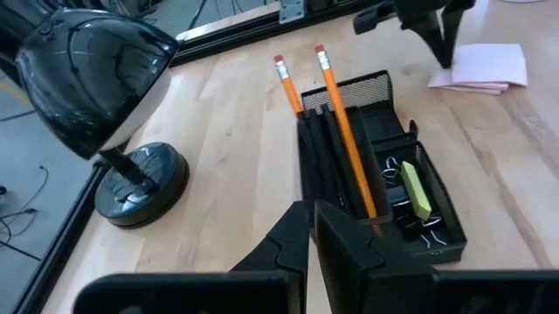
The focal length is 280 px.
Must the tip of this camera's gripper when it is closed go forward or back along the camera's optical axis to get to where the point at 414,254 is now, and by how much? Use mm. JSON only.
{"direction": "forward", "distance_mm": 110}

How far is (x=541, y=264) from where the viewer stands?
0.210 meters

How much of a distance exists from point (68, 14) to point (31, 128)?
3.558m

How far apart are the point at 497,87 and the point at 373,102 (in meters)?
0.137

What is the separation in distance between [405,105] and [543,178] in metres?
0.155

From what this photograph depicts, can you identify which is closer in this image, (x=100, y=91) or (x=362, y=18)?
(x=100, y=91)

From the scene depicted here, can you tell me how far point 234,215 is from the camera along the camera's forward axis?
1.068 ft

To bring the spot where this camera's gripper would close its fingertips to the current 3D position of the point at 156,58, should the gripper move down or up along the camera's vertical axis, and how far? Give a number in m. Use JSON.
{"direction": "up", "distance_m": 0.097}

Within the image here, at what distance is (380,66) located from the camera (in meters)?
0.413

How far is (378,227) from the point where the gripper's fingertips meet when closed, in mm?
98

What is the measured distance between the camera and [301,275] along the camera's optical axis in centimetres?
5.8

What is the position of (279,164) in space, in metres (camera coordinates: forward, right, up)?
(0.353, -0.002, -0.006)

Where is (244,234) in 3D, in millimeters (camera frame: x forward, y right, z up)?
(307, -41, -81)

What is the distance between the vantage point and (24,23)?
7.54 inches

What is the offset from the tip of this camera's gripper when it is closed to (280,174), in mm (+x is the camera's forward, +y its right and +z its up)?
(233, -11, 2)

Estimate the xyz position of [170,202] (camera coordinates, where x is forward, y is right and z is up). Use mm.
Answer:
(361, -142, -55)

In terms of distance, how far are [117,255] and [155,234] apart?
0.171 ft

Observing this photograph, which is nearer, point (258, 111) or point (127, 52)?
point (127, 52)

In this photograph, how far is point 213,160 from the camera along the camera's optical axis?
1.298 feet

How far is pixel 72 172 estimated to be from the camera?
2.081 meters

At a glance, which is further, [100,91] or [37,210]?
[37,210]

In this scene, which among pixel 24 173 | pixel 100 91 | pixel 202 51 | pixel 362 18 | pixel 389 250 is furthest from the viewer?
pixel 24 173

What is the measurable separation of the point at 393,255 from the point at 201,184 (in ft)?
1.109

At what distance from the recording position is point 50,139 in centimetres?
253.8

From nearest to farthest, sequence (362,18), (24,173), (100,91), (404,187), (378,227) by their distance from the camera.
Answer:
(378,227) → (100,91) → (404,187) → (362,18) → (24,173)

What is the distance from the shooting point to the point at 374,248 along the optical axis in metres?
0.066

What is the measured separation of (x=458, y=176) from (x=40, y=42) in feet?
1.194
